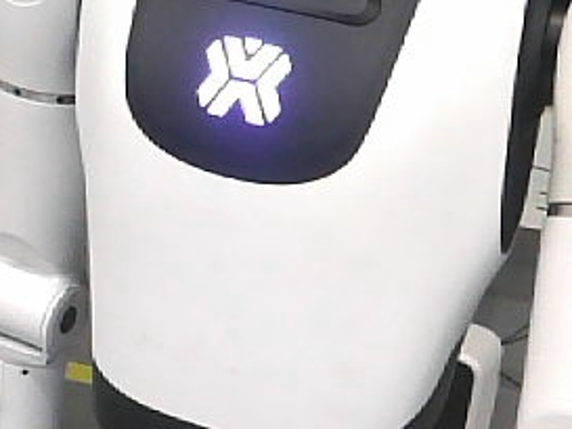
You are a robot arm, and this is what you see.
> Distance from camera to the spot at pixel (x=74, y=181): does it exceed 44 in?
no
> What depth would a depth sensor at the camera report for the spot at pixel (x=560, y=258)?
The camera is separated from the spot at pixel (x=560, y=258) by 24.9 in.
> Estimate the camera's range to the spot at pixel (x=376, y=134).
The camera sees the spot at pixel (x=376, y=134) at a depth of 23.9 in.
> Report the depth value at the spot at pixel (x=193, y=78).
The spot at pixel (x=193, y=78) has a depth from the camera of 25.0 in.
